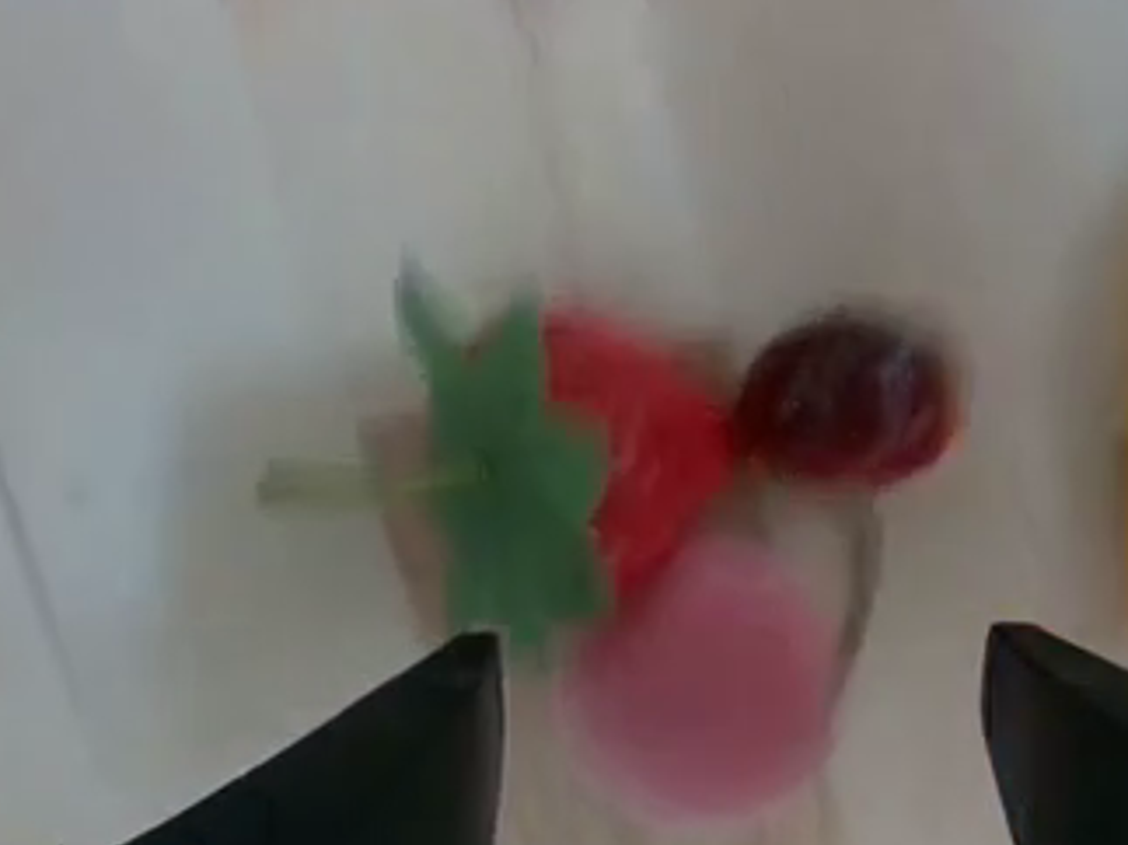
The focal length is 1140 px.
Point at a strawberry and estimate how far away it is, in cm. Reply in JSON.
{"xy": [570, 487], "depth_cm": 10.5}
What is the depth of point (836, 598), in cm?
14.4
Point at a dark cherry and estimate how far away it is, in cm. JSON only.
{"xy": [850, 406], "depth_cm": 12.1}
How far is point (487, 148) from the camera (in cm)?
13.2
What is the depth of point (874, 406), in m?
0.121
